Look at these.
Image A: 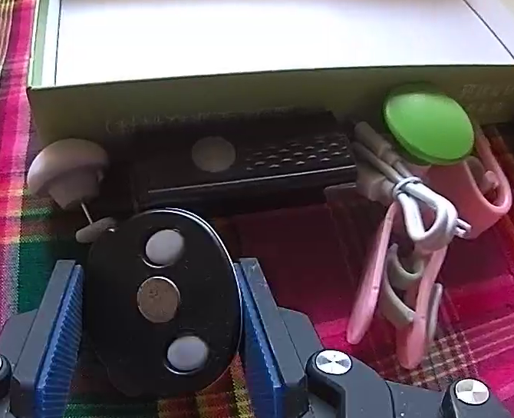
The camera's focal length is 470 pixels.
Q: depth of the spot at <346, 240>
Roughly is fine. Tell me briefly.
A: Somewhere near 0.15 meters.
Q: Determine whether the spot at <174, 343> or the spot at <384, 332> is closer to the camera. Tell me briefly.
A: Should be the spot at <174, 343>.
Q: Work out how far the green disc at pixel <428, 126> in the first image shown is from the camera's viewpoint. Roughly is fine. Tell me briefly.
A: Estimated at 0.14 meters.
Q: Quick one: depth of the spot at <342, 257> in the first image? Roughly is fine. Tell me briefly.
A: Roughly 0.15 meters from the viewpoint.
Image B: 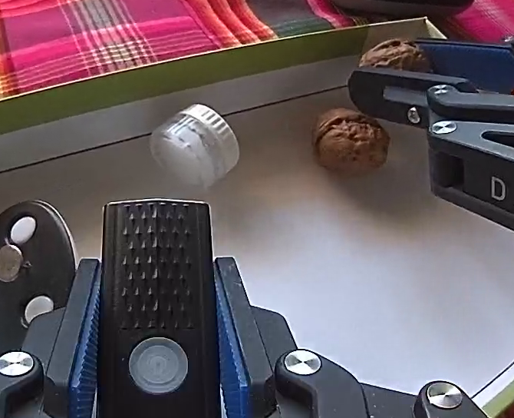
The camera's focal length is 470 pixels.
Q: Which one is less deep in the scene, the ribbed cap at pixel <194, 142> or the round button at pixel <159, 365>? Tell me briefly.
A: Going with the round button.
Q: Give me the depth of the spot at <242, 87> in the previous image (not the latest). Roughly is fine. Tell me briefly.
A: I'd say 0.14 meters.
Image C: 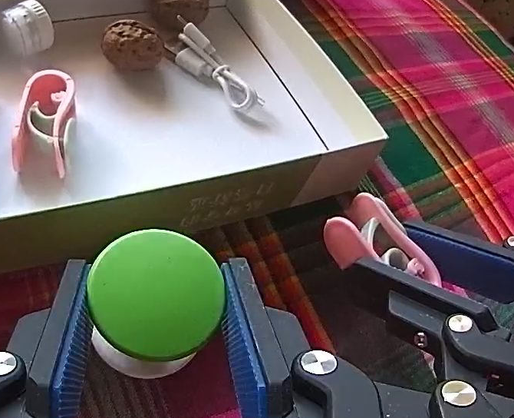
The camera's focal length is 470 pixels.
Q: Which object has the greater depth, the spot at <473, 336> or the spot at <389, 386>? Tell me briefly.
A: I think the spot at <473, 336>.
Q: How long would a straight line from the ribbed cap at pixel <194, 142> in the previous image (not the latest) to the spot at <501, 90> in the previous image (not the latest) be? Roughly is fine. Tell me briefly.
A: Estimated: 0.12 meters.
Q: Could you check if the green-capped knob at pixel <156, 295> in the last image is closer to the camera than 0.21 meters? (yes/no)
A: yes
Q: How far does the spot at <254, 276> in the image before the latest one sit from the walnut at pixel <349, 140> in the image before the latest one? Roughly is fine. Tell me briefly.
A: About 0.06 meters apart.
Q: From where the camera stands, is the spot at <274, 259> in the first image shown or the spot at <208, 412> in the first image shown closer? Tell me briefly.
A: the spot at <208, 412> in the first image shown
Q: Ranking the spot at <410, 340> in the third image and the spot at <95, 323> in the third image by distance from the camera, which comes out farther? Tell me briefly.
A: The spot at <410, 340> in the third image is the farther one.
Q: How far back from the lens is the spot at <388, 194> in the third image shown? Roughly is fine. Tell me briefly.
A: Somewhere near 0.22 meters.
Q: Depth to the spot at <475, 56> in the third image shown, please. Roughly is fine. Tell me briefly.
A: Roughly 0.34 meters.
